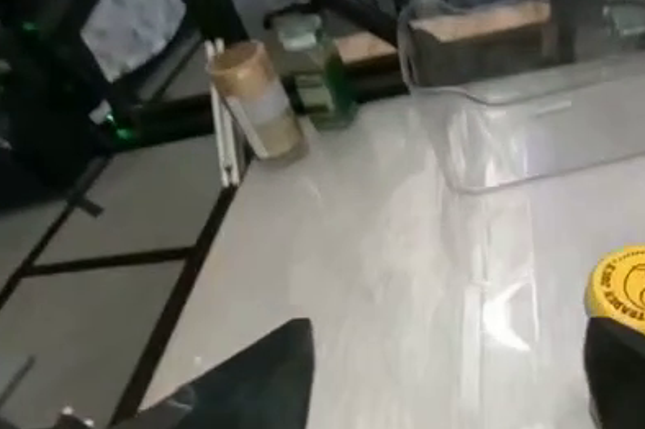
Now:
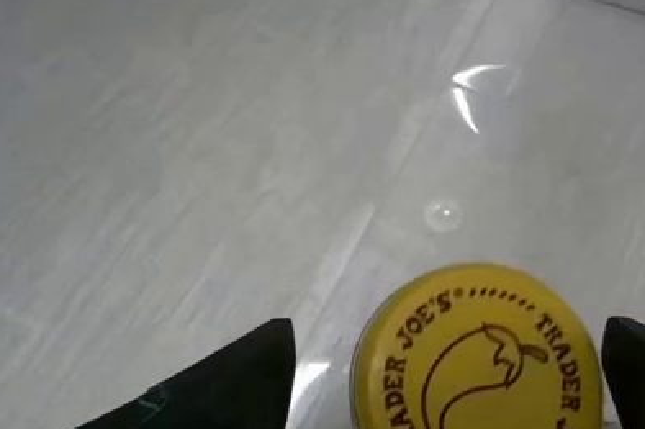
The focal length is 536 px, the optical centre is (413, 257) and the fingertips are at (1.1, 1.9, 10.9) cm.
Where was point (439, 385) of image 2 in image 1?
[632, 291]
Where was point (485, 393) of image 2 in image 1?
out of view
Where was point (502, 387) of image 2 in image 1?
out of view
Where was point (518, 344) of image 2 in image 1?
out of view
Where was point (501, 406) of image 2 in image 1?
out of view
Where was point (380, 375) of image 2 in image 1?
[605, 299]
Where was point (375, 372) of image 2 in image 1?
[602, 298]
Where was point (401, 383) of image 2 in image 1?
[616, 298]
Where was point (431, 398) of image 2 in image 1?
[632, 296]
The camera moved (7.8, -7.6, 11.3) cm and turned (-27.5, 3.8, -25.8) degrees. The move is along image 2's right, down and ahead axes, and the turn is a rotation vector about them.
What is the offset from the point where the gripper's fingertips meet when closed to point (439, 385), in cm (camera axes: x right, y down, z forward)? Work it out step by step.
Match in image 1: (632, 291)
Lens distortion: small
Corrected for the turn = (632, 291) rotated by (27.5, -3.8, 25.8) degrees = (622, 123)
Shift in y = 123 - 385 = -262 px
Pixels from centre = 123 - 257 = -134 px
Depth = (focal length * move down - pixels from centre * move ahead) / shift = (536 * (-7.6) - (-134) * 11.3) / (-262) = (-4073.6 - (-1514.2)) / (-262) = -2559.4 / (-262) = 9.8 cm
Right of the camera = (x - centre x) * depth / focal length = (439 - 413) * 9.8 / 536 = 0.5 cm
Down from the camera = (y - centre y) * depth / focal length = (385 - 257) * 9.8 / 536 = 2.3 cm
From the fingertips = (right, down, depth) - fingertips = (0.5, 2.3, 9.8) - (1.1, 1.9, 10.9) = (-0.6, 0.4, -1.1) cm
Between the fingers? yes
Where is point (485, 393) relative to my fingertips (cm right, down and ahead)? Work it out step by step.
Match in image 1: out of view, so can't triangulate
Estimated depth: about 10.0 cm
Right of the camera = (x - centre x) * depth / focal length = (485 - 413) * 10.0 / 536 = 1.3 cm
Down from the camera = (y - centre y) * depth / focal length = (393 - 257) * 10.0 / 536 = 2.5 cm
From the fingertips = (right, down, depth) - fingertips = (1.3, 2.5, 10.0) - (1.1, 1.9, 10.9) = (0.2, 0.6, -0.9) cm
Between the fingers? yes
